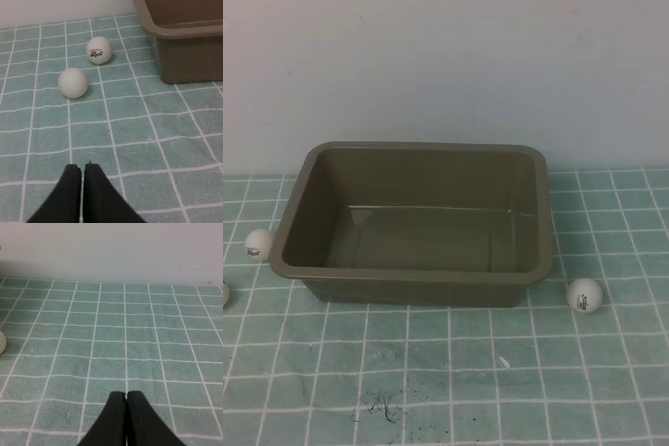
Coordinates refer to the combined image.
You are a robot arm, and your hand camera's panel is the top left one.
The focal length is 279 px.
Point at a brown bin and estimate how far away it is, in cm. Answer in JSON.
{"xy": [211, 59], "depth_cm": 33.3}
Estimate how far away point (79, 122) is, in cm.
33.5
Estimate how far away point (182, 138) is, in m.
0.304
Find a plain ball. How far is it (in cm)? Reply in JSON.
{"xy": [73, 82], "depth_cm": 35.1}
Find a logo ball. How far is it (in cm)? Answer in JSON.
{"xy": [99, 50], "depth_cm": 40.6}
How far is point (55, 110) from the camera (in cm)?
35.5
